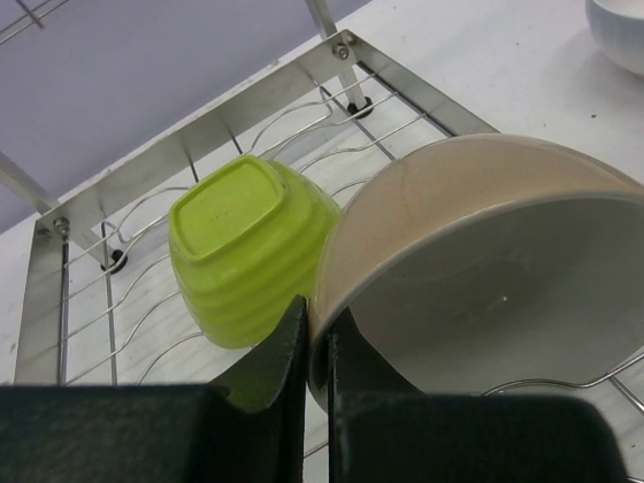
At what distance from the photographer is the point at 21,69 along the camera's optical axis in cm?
45.9

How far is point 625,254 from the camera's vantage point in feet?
0.471

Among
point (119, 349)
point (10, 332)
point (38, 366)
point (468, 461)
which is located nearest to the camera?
point (468, 461)

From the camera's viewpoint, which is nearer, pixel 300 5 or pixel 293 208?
pixel 293 208

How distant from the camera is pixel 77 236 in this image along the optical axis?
0.379 metres

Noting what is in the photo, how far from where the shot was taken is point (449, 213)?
0.326 ft

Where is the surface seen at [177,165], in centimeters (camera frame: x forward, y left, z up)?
(38.5, 12.1, 6.4)

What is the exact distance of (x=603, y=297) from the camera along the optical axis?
155 millimetres

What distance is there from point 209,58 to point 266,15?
8.0 centimetres

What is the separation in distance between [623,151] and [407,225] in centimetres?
24.5

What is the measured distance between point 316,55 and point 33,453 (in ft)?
1.268

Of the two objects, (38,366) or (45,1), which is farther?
(45,1)

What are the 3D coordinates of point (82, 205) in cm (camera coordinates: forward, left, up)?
(37.1, 19.4, 2.9)

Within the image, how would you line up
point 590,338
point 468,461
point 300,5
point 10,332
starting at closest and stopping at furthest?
point 468,461 < point 590,338 < point 10,332 < point 300,5

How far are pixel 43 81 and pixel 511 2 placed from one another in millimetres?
473

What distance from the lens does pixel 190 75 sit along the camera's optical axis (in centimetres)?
51.8

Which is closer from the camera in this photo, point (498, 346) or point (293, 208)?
point (498, 346)

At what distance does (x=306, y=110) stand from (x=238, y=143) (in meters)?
0.075

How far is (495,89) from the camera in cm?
35.9

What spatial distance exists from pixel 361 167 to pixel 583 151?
6.24 inches

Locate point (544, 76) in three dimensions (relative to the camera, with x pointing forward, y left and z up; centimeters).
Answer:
(34.5, -17.5, 12.9)

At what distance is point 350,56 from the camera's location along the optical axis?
1.267ft

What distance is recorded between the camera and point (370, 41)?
484 mm
